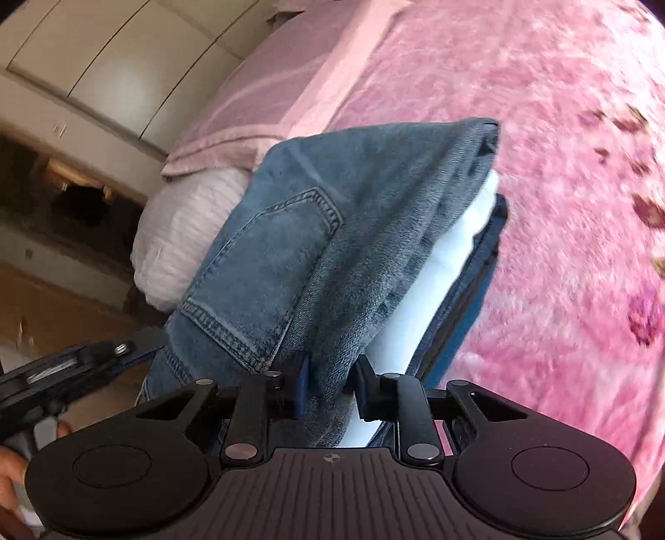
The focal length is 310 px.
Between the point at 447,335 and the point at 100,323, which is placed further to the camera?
the point at 100,323

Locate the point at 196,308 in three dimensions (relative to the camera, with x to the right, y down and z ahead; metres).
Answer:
(-0.102, 0.014, 0.214)

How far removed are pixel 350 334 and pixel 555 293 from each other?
250 millimetres

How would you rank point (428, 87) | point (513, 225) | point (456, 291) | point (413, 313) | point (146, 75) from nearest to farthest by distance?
1. point (413, 313)
2. point (456, 291)
3. point (513, 225)
4. point (428, 87)
5. point (146, 75)

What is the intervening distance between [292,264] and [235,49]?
2.360 m

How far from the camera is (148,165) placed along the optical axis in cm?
162.2

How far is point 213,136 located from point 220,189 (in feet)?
0.415

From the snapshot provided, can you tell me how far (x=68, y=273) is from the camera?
6.874ft

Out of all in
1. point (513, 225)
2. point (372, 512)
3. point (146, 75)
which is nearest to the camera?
point (372, 512)

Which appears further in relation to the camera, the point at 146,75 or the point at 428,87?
the point at 146,75

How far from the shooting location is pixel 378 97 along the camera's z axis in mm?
572

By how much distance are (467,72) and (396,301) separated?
1.818ft

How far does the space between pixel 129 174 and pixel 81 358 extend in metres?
1.968

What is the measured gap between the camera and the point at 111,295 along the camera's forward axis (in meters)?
2.504

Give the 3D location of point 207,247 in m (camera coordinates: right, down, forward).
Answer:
(-0.271, -0.089, 0.618)

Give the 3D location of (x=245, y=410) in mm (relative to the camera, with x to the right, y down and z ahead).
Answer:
(-23, 31, 73)

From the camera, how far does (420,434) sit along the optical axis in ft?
0.209

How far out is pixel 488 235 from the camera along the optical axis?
0.213 metres

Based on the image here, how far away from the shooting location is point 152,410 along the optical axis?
0.069 metres

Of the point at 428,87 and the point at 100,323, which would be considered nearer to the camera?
the point at 428,87

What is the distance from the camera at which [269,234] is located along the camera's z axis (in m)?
0.226

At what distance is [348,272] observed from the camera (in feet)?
0.530

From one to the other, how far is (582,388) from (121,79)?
7.730 feet
